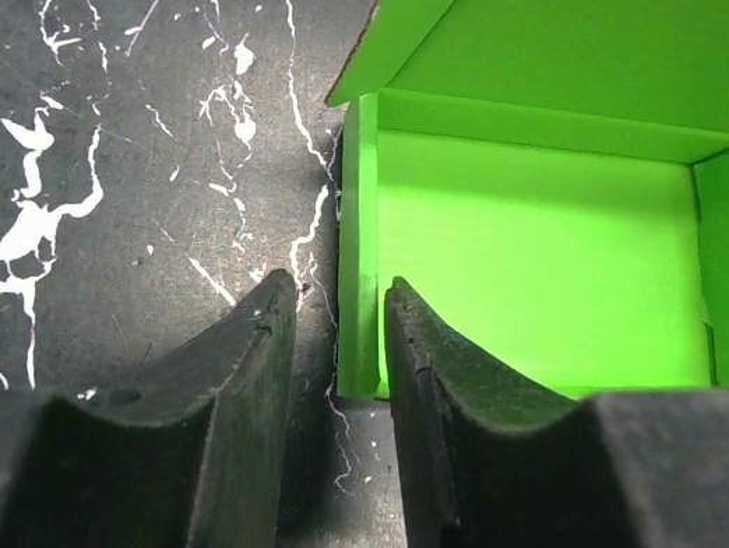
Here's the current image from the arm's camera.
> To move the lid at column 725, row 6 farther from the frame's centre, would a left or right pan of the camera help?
Left
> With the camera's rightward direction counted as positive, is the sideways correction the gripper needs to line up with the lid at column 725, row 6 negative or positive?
Positive
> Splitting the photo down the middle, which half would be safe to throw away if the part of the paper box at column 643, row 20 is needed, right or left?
Left
